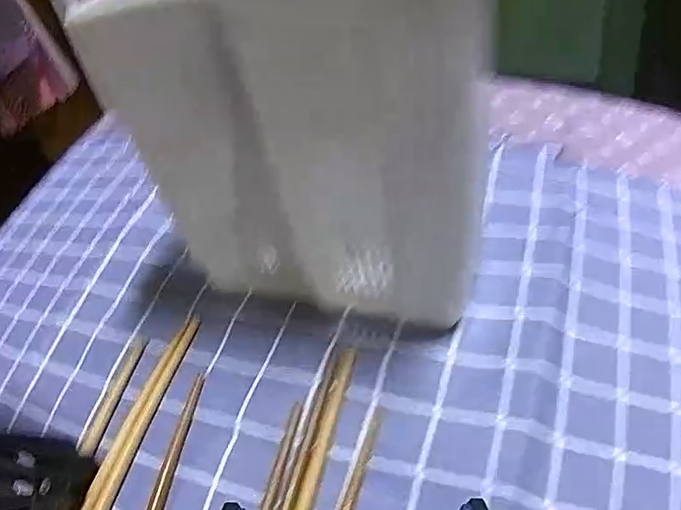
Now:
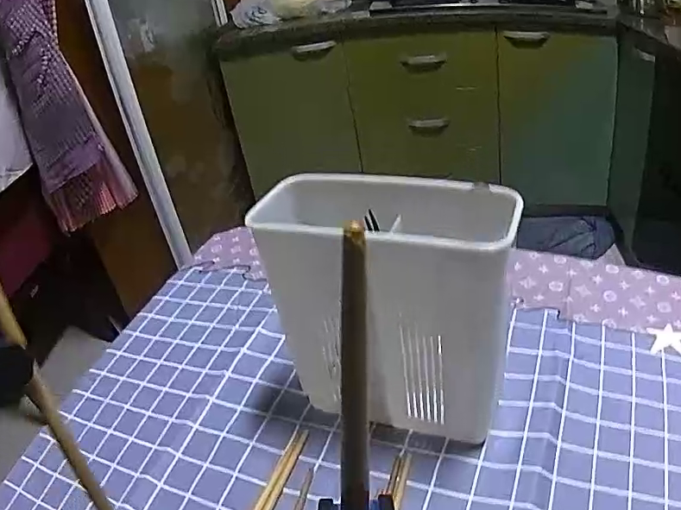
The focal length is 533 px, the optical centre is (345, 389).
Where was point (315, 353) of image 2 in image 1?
[201, 200]
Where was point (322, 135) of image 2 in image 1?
hidden
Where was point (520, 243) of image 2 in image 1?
hidden
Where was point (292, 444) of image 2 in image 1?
[178, 338]
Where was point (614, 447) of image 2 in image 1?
[648, 337]
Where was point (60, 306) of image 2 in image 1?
hidden
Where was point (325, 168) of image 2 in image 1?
hidden
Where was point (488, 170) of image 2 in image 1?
hidden
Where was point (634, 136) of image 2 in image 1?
[628, 11]
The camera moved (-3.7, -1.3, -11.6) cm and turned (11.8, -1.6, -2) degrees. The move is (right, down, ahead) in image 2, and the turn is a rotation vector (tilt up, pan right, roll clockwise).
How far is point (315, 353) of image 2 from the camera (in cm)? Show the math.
Match in image 1: (201, 200)
Lens distortion: too large to triangulate
Estimated depth ~ 34.1 cm
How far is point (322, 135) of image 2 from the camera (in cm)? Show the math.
Match in image 1: hidden, so can't triangulate
Estimated depth ~ 163.3 cm
